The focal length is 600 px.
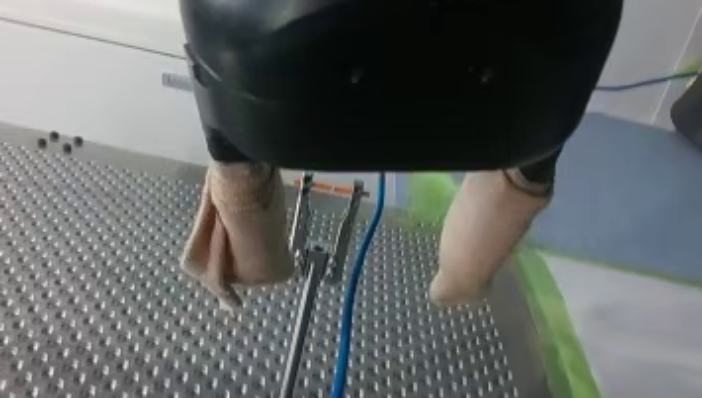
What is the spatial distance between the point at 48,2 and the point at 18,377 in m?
1.112

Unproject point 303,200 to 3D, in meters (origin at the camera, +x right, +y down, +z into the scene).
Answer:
(-0.025, 0.001, 0.321)

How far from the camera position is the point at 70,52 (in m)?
1.130

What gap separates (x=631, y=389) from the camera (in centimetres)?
50.5

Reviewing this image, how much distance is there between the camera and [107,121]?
3.890ft

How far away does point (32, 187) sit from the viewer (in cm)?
59.3

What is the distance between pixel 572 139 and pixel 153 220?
2.689 ft

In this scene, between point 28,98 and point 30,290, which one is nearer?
point 30,290

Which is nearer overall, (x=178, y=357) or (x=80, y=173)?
(x=178, y=357)

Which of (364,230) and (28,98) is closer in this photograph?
(364,230)

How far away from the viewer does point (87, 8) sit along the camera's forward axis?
1.285 metres

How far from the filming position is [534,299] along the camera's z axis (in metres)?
0.622

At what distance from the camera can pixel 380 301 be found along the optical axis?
544 millimetres

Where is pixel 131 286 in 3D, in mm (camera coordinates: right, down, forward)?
(-178, 70, 480)

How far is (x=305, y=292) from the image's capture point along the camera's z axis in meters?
0.348

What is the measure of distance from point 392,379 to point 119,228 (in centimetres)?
29.3

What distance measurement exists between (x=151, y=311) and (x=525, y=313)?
0.349 m

